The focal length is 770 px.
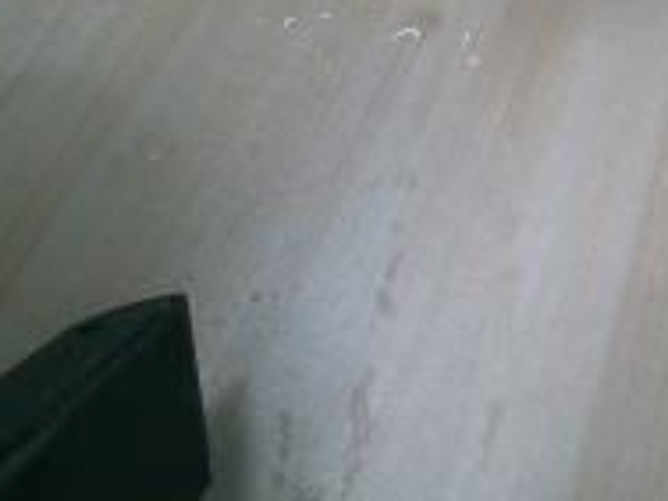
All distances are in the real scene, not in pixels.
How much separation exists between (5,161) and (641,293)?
0.10m

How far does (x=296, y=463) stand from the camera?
99 millimetres

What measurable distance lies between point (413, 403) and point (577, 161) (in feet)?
0.15

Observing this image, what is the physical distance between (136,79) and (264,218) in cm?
3.6

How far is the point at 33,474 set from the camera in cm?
6.6

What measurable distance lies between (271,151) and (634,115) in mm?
57

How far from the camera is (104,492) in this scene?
0.242 ft

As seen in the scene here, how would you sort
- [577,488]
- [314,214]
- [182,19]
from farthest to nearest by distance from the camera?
1. [182,19]
2. [314,214]
3. [577,488]

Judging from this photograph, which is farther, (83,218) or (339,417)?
(83,218)

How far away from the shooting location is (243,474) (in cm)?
10.0

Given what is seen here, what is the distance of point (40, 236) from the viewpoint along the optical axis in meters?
0.12

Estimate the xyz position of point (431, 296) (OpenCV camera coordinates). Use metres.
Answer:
(0.014, 0.006, 0.107)

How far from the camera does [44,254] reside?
0.12 m

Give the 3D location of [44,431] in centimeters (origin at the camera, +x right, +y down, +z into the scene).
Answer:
(-2.3, 1.5, 6.8)

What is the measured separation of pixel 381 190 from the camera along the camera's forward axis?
0.12m

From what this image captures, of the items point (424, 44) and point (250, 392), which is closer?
point (250, 392)

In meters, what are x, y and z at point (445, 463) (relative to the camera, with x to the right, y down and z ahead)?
(0.014, 0.027, 0.095)

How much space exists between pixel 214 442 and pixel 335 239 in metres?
0.03

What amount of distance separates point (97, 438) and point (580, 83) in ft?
0.29

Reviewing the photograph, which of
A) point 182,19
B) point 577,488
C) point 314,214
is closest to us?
point 577,488

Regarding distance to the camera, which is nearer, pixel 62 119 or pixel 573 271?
pixel 573 271

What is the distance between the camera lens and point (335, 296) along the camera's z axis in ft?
0.36

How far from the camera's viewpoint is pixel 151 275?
11.6 cm
